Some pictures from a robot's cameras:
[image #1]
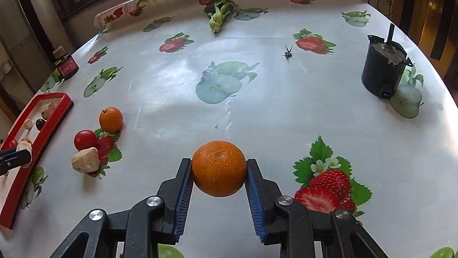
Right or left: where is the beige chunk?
Left.
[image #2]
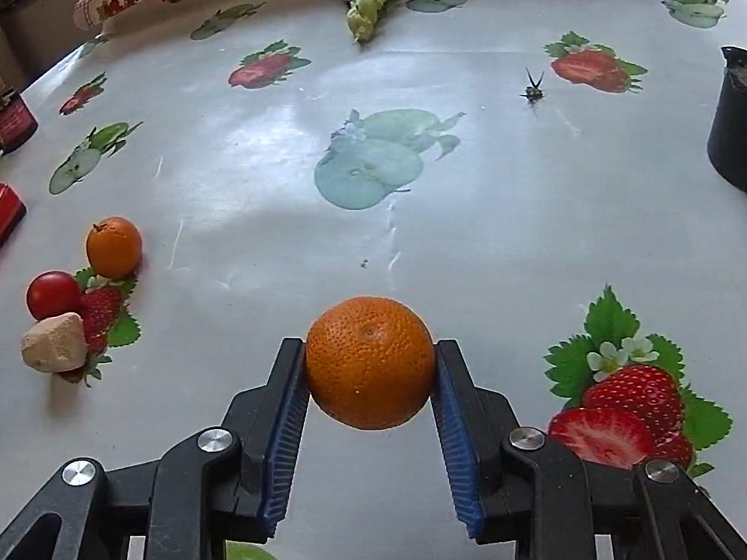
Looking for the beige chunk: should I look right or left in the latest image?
Left.
